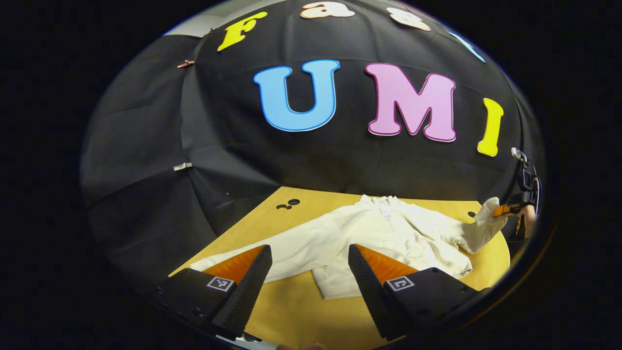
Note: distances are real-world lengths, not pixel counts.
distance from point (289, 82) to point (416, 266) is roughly 75.1 centimeters
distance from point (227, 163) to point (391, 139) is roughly 77.6 centimeters
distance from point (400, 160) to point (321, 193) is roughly 39.0 centimeters
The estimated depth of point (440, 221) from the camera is 40.1 centimeters.
